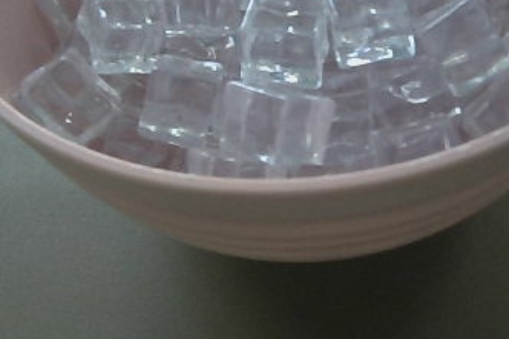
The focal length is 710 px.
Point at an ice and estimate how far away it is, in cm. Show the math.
Pixel: (60, 95)
Opposite edges: (37, 69), (101, 133)
Apparent size = √((101 − 37)² + (133 − 69)²) = 91 px
Physical size ≈ 2.7 cm
Depth = focal length × physical size / apparent size = 710 × 2.7 / 91 = 21.1 cm
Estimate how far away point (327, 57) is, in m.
0.22
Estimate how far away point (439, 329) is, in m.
0.22
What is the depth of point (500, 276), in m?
0.23
